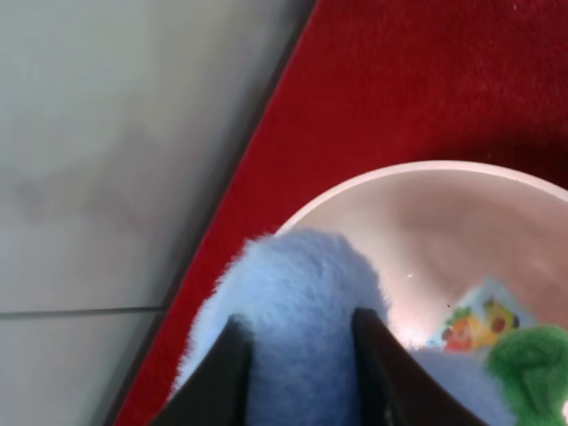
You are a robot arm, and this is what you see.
What's the as-the-crow-flies distance from the spot at column 436, row 75 to the spot at column 456, row 254?
a) 0.8 inches
b) 1.6 inches
c) 3.6 inches
c
Depth to the spot at column 436, row 75, please.
a) 10.6 inches
b) 16.0 inches
c) 24.1 inches
a
What is the distance between the camera and the spot at column 203, row 401?
a) 17.1 inches
b) 3.4 inches
c) 10.0 inches
d) 5.8 inches
b
Is the spot at column 506, row 98 less than 18 inches away from where the picture was taken?
a) No
b) Yes
b
Compute the depth of the spot at column 138, row 93 in camera coordinates.
a) 25.2 inches
b) 11.5 inches
b
